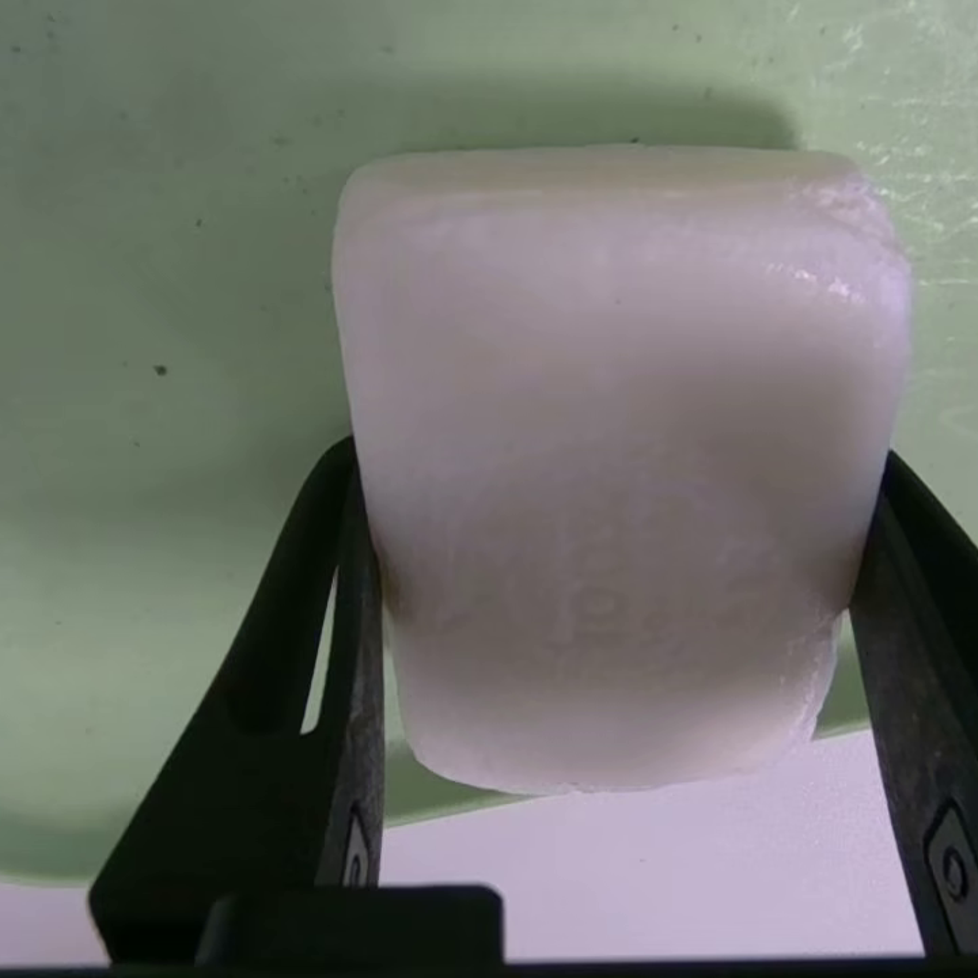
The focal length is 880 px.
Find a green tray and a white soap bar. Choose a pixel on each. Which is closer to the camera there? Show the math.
Green tray: at (7, 382), depth ≈ 11.7 cm
White soap bar: at (624, 307), depth ≈ 9.2 cm
Compare the depths: 9.2 < 11.7
Answer: white soap bar
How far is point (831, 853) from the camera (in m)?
0.186
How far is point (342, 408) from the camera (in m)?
0.120
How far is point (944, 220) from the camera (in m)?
0.107
